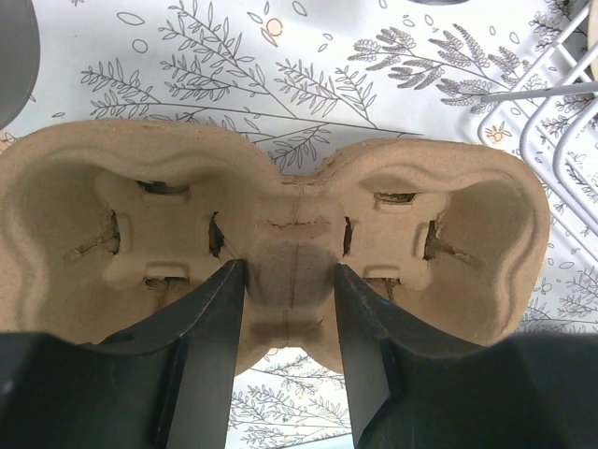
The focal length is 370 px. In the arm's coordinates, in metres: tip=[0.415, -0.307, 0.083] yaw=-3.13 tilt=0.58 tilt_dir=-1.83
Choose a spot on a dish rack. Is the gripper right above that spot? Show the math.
Dish rack: pixel (580, 208)
Spot straight below the gripper: (288, 272)
Gap right in the picture ≈ 0.193 m
Gap up in the picture ≈ 0.006 m
Picture right, in the arm's axes = (cos(yaw), sin(yaw)) = (cos(-3.13), sin(-3.13)) = (-1.000, -0.012)
Picture up, in the arm's axes = (-sin(yaw), cos(yaw)) = (0.012, -1.000)
Move = gap right * picture right + gap up * picture up = 0.193 * (-1.000, -0.012) + 0.006 * (0.012, -1.000) = (-0.193, -0.008) m
New position = tip + move = (0.415, -0.307) + (-0.193, -0.008) = (0.222, -0.315) m
Length of the move = sqrt((-0.193)^2 + (-0.008)^2) = 0.193 m
Lined up (within 0.02 m)? 0.193 >= 0.02, so no
